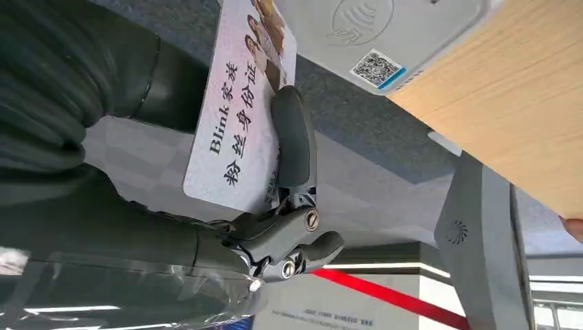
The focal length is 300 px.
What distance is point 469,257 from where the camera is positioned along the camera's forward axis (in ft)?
3.58

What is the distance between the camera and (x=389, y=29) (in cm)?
15.0

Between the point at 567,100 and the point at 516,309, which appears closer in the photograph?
the point at 567,100

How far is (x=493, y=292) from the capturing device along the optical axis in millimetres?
1004

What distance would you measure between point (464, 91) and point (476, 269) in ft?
3.54

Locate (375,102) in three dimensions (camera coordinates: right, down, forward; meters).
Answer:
(0.380, -0.297, 1.358)

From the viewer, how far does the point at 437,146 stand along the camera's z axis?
62.10 inches

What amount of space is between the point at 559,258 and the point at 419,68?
3986 millimetres

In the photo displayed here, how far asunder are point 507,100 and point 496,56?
4.8 centimetres

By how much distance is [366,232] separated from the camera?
3240mm

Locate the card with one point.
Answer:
(243, 117)

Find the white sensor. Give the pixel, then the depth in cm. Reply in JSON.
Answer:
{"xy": [372, 28], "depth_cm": 15.2}

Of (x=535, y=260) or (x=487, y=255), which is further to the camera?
(x=535, y=260)

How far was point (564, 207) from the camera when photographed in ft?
1.12

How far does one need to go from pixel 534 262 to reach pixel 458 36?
13.423ft

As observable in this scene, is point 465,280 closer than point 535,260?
Yes

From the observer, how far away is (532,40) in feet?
0.55

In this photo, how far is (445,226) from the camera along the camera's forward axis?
1222 millimetres

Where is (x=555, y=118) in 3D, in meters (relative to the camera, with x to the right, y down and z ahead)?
(0.197, -0.036, 0.220)
